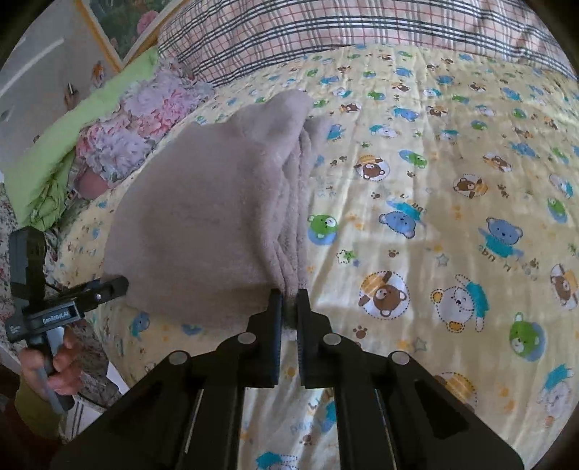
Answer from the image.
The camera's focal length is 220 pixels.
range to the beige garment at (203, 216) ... 5.6 in.
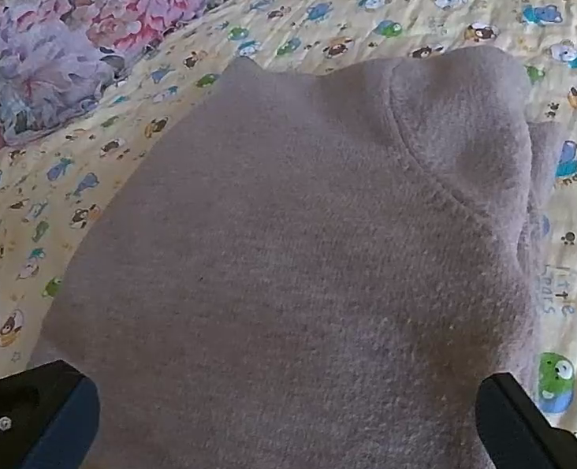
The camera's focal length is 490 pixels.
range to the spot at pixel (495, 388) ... 3.9 in.
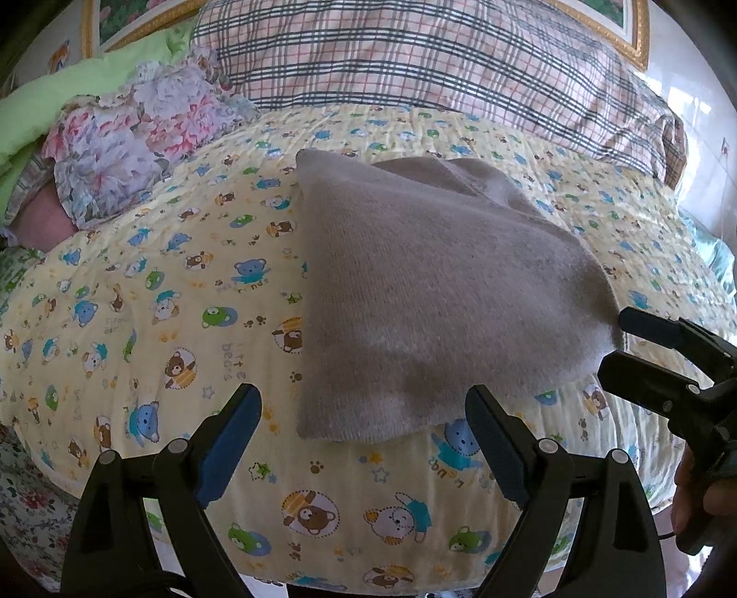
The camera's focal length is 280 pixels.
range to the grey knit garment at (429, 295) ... 5.6 in.
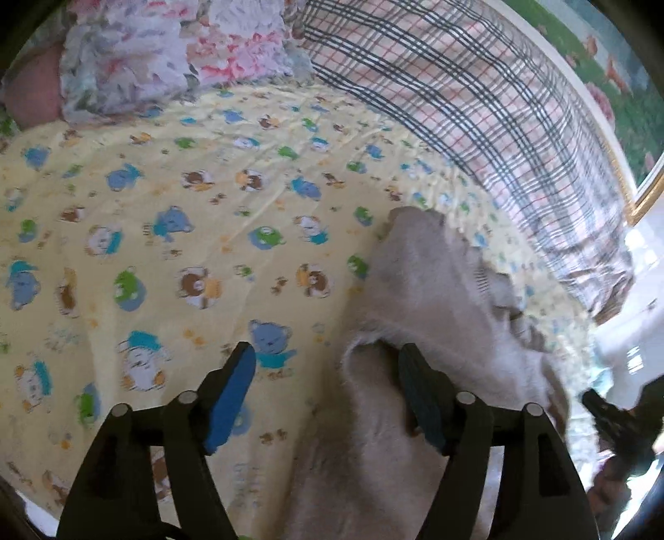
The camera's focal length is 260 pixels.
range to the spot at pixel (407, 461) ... 5.3 in.
